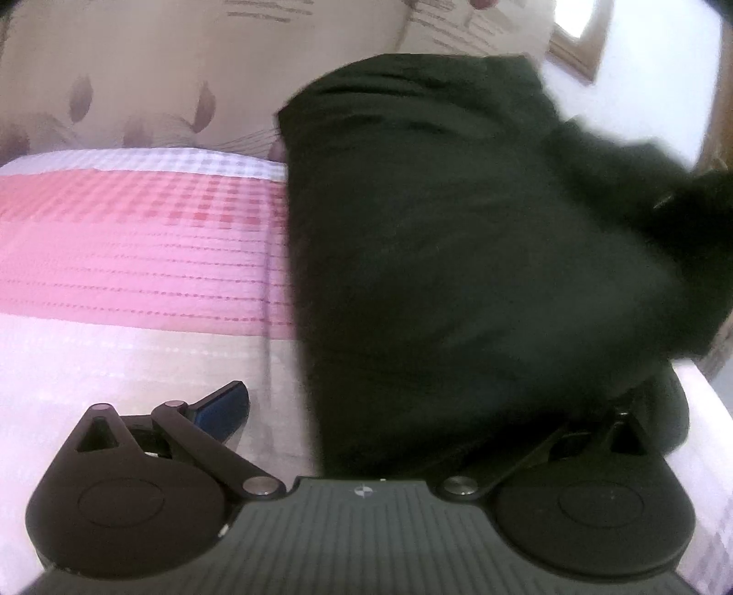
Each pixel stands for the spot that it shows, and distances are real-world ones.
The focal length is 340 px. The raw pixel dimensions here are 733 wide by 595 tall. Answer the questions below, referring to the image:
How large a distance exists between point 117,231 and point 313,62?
346mm

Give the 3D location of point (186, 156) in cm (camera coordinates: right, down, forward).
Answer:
(-25.3, -21.1, 41.2)

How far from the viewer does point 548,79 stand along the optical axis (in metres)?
0.43

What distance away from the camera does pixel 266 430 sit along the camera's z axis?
15.7 cm

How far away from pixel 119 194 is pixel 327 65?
1.068 ft

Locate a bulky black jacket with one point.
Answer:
(458, 256)

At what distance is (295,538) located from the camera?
45 millimetres

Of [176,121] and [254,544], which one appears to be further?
[176,121]

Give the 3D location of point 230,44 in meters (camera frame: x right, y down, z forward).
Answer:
(-0.183, -0.361, 0.346)

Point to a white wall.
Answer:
[664,92]

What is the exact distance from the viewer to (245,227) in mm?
308

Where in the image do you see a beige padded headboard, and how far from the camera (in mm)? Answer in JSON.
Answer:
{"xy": [161, 78], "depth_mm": 368}

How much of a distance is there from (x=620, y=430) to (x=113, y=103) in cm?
67.0

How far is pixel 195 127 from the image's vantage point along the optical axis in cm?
42.8

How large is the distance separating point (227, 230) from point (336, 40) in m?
0.32

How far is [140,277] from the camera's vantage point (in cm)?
21.1

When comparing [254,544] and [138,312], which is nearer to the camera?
[254,544]

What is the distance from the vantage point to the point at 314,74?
0.40 meters

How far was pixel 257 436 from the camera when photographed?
153mm

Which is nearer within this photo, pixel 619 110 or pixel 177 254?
pixel 177 254
